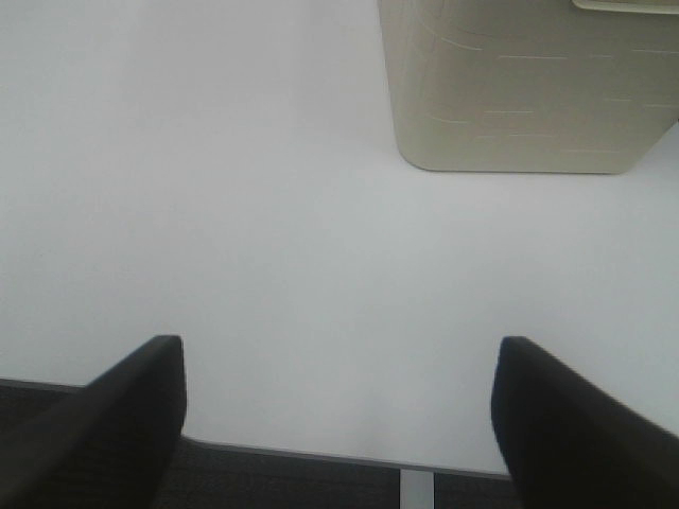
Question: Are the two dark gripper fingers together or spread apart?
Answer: They're spread apart with a wide gap between them.

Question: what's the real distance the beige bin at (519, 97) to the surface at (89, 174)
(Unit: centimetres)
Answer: Roughly 34.3 cm.

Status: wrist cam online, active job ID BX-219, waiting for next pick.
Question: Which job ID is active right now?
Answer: BX-219

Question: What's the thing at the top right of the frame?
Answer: A beige plastic bin

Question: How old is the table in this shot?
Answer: Can't tell from the photo

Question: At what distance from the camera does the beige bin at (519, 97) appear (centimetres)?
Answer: Roughly 37.6 cm.

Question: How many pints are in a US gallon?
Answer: There are 8 US pints in a US gallon.

